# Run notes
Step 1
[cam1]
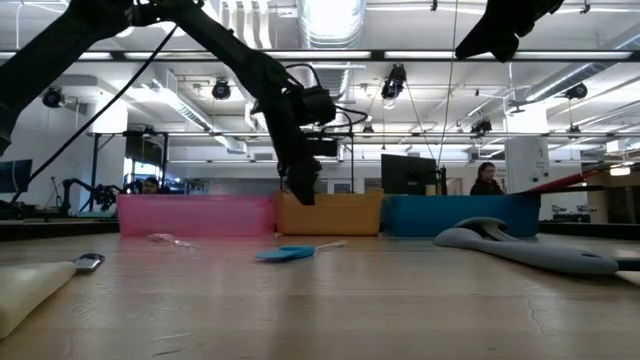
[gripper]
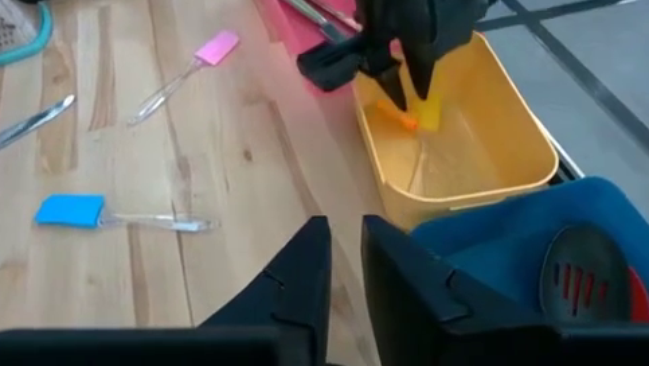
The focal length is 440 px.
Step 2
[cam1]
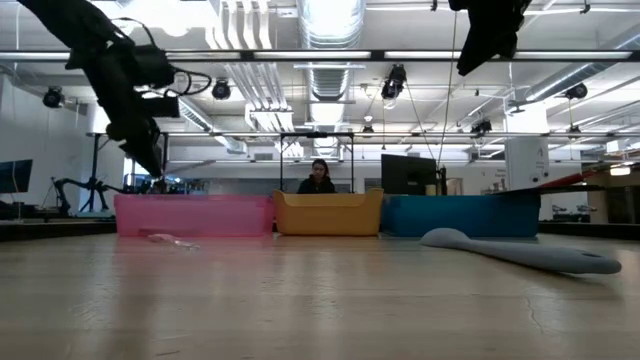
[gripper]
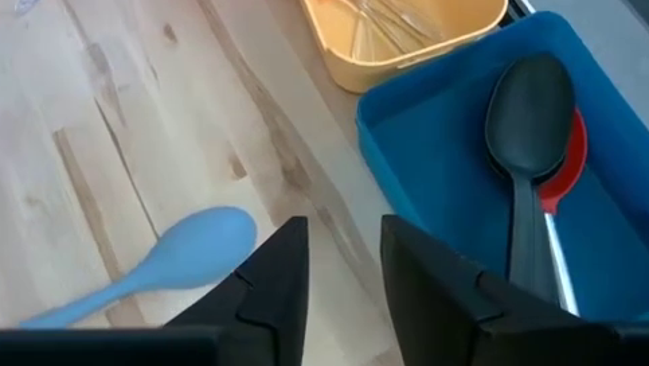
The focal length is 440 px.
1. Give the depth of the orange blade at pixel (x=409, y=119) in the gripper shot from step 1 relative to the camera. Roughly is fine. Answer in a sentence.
I'd estimate 48 cm.
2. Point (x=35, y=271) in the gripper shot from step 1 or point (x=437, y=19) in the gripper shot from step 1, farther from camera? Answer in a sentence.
Point (x=35, y=271) in the gripper shot from step 1 is further.
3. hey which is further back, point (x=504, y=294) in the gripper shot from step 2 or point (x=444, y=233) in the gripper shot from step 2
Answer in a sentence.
I think point (x=444, y=233) in the gripper shot from step 2.
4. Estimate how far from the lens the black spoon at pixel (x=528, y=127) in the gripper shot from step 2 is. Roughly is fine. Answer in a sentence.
I'd say 34 cm.
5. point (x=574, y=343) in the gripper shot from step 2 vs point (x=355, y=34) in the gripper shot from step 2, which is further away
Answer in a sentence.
I think point (x=355, y=34) in the gripper shot from step 2.
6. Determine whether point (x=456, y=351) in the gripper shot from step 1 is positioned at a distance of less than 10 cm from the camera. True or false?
True
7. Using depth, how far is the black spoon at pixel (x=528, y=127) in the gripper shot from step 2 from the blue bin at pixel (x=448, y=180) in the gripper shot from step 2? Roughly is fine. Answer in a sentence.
I'd say 7 cm.
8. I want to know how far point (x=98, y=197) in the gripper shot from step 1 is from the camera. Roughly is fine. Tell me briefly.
41 cm, roughly.
